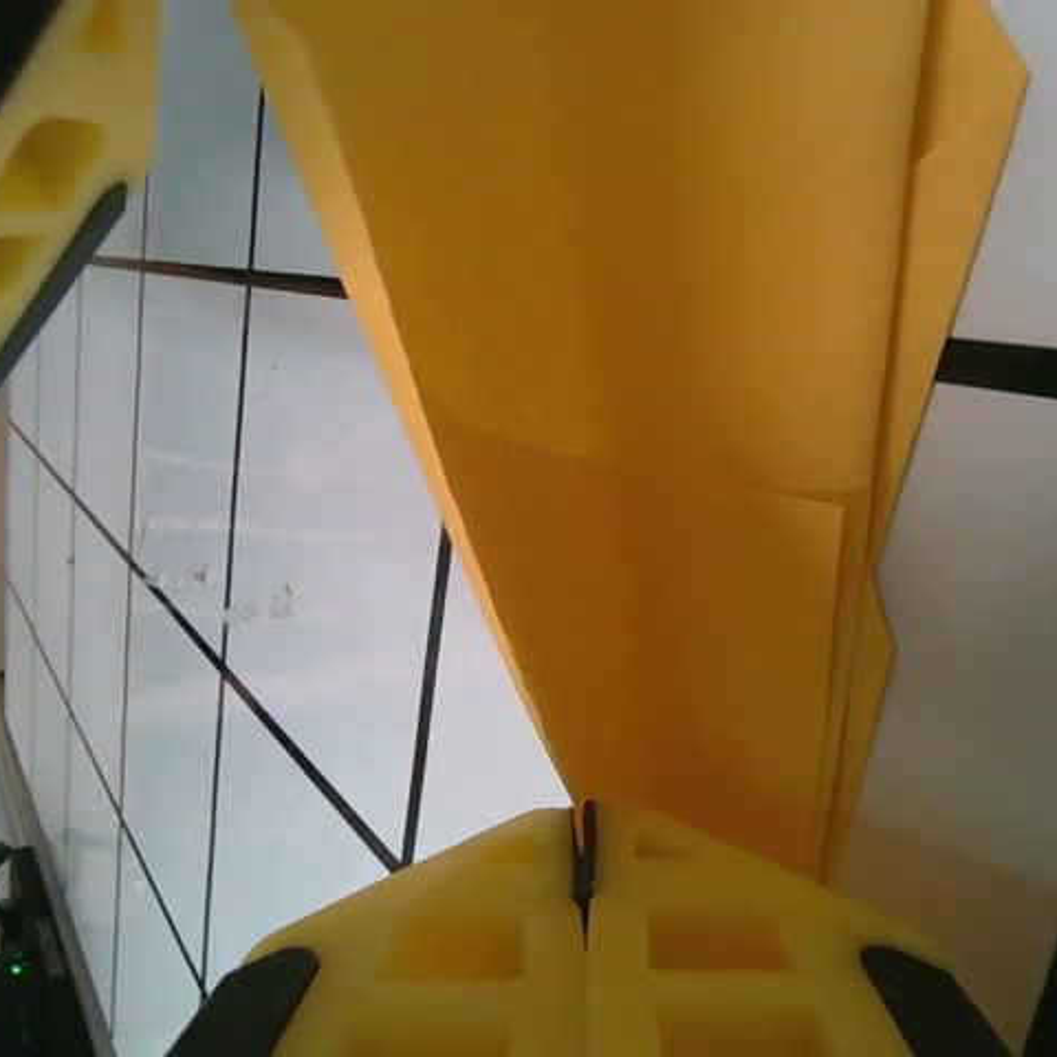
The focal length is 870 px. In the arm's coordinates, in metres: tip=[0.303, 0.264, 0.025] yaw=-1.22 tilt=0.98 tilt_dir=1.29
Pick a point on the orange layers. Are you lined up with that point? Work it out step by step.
Orange layers: pixel (679, 441)
Where the gripper would land if lowered straight down: (683, 831)
Offset right in the image ~ 0.012 m
Offset up in the image ~ 0.044 m
Image right, in the arm's axes = (cos(yaw), sin(yaw)) = (cos(-1.22), sin(-1.22)) = (0.344, -0.939)
Image up, in the arm's axes = (-sin(yaw), cos(yaw)) = (0.939, 0.344)
Move = offset right * image right + offset up * image up = 0.012 * (0.344, -0.939) + 0.044 * (0.939, 0.344) = (0.045, 0.004) m
Target = tip + move = (0.303, 0.264) + (0.045, 0.004) = (0.348, 0.268) m
Length of the move = sqrt(0.045**2 + 0.004**2) = 0.045 m
Lined up (within 0.02 m)? 0.045 >= 0.02, so no
